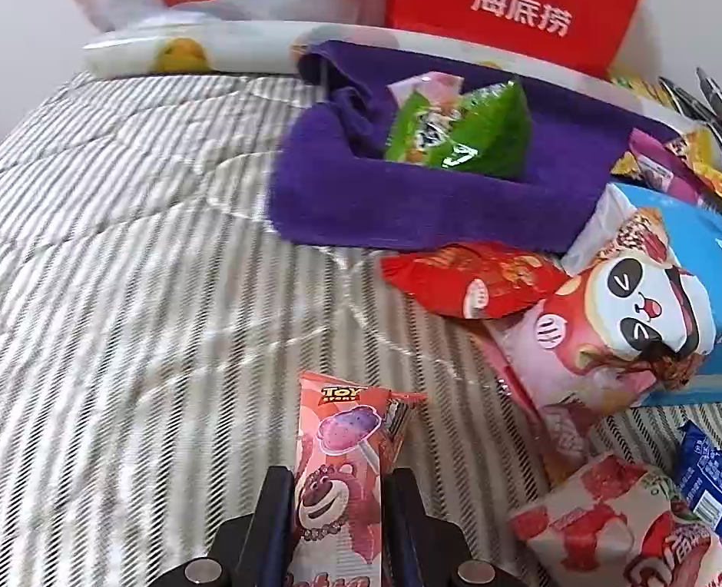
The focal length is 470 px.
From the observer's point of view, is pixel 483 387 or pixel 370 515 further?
pixel 483 387

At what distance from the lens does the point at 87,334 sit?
15.4 centimetres

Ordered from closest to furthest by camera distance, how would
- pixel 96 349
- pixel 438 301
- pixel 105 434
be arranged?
pixel 105 434, pixel 96 349, pixel 438 301

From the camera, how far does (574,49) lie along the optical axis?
15.32 inches

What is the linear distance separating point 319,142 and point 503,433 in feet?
0.452

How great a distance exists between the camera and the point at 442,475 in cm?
13.5

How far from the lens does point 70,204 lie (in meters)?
0.210

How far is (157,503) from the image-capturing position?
11.4 centimetres

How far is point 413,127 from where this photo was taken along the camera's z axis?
0.817 ft

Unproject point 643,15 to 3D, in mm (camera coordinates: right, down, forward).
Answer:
(364, -376, 456)

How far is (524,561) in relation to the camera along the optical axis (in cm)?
11.7

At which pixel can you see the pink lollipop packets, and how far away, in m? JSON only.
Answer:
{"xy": [331, 577], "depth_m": 0.083}

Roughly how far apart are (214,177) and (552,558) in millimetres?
230

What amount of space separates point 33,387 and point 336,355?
0.110 metres

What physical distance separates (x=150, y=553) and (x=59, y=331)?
3.73 inches

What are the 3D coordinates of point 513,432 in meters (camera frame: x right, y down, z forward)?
(0.053, 0.046, 0.151)

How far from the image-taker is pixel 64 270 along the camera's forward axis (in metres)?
0.176
